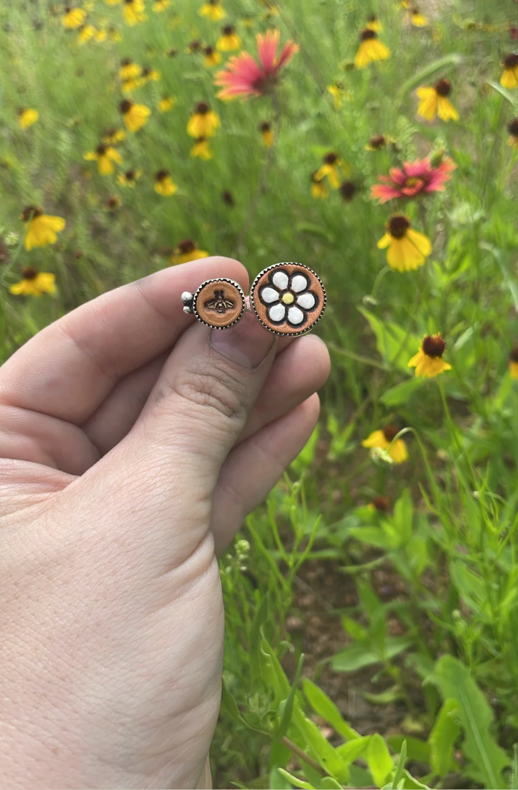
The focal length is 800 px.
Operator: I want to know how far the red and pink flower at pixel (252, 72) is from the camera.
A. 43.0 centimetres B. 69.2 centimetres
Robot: A.
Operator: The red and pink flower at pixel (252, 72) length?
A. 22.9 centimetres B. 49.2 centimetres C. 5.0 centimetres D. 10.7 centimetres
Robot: C.
